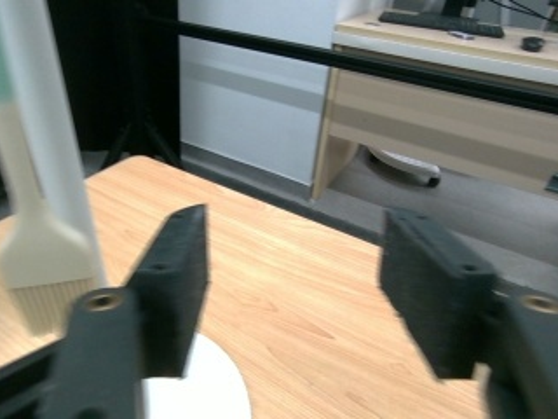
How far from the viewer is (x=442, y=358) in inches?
3.08

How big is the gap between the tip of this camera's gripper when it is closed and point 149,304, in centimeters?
5.1

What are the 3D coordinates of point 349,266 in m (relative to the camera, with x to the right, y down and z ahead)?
(0.096, 0.077, 0.522)

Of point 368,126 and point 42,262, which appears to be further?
point 368,126

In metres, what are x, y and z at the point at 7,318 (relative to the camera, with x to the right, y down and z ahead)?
(-0.296, 0.119, 0.397)

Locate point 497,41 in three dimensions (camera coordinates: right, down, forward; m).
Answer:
(0.746, -0.575, 1.320)

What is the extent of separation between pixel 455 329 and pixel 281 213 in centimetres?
53.2

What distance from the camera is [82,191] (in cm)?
17.9

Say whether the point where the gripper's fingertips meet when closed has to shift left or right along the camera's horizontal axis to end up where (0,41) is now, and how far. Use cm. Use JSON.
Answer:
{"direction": "left", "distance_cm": 10.5}

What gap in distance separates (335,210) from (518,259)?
73.0cm

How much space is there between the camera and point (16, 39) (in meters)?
0.132

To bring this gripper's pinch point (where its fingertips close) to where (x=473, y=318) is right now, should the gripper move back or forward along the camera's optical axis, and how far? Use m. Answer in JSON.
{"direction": "back", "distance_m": 0.038}

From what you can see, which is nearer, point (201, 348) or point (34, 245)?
point (34, 245)

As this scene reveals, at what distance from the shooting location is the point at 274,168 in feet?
5.714

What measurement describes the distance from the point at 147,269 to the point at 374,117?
1468 mm

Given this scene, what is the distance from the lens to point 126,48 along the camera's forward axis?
4.404ft

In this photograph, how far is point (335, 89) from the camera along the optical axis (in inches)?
57.51

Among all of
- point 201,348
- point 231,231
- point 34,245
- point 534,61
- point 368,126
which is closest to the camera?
point 34,245

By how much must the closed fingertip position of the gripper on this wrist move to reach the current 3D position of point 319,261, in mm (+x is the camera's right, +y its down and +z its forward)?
(52, 62, 412)

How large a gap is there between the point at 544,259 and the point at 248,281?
1.510m

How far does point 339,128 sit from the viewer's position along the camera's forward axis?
5.018 feet

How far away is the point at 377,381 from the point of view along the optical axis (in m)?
0.385

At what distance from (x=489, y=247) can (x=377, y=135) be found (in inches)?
25.32

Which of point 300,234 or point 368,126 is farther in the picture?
point 368,126

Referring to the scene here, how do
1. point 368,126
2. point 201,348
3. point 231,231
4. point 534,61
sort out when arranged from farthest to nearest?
point 368,126 > point 534,61 > point 231,231 > point 201,348

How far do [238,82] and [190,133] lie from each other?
405 millimetres

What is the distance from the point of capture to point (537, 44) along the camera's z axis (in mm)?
1219
